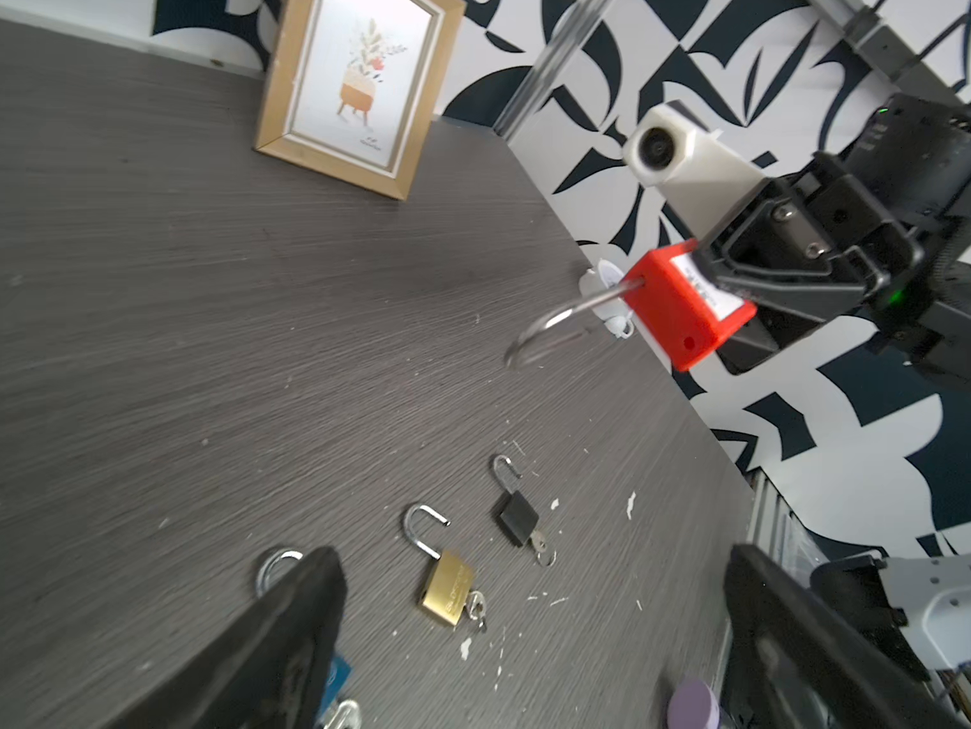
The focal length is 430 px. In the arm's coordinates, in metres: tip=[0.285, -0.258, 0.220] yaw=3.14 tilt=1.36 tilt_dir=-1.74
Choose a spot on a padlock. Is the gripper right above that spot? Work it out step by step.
Padlock: at (449, 581)
Where the gripper would land: (265, 725)
Gap right in the picture ≈ 0.082 m
Gap up in the picture ≈ 0.071 m
Picture right, in the arm's axes = (cos(yaw), sin(yaw)) = (cos(3.14), sin(3.14)) = (-1.000, 0.002)
Picture up, in the arm's axes = (-sin(yaw), cos(yaw)) = (-0.002, -1.000)
Move = gap right · picture right + gap up · picture up = 0.082 · (-1.000, 0.002) + 0.071 · (-0.002, -1.000) = (-0.082, -0.071) m
Goal = tip + move = (0.285, -0.258) + (-0.082, -0.071) = (0.203, -0.329) m
Length of the move = √((-0.082)² + (-0.071)²) = 0.108 m
Lined up (within 0.02 m)? 0.108 ≥ 0.02, so no
